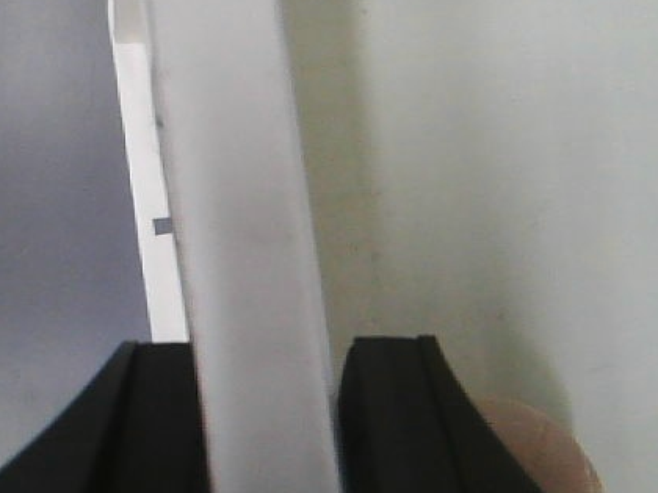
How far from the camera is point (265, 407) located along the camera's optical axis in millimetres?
84

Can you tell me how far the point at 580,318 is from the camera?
35.7 cm

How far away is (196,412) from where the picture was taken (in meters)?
0.092

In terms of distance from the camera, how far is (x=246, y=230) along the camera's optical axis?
0.085 meters

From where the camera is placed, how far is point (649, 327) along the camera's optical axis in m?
0.365

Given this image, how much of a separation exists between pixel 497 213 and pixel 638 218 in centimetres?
6.9

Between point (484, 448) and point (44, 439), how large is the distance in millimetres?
47

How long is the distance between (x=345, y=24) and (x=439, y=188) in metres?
0.083

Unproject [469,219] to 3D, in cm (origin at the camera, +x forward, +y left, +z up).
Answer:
(34.2, -6.1, 1.2)

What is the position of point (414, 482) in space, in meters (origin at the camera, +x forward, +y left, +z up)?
(0.079, -0.008, -0.023)

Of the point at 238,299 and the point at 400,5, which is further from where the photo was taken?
the point at 400,5

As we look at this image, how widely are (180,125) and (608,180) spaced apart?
31.2cm

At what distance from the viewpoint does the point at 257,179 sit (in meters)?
0.085

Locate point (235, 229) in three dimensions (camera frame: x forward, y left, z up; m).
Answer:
(0.084, 0.010, 0.002)

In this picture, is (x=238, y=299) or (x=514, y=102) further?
(x=514, y=102)

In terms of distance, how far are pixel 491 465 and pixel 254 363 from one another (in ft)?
0.088

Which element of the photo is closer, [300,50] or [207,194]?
[207,194]

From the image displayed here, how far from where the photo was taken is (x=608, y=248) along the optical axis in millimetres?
361

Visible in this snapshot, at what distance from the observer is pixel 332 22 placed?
1.089ft

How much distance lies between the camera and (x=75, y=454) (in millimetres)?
79
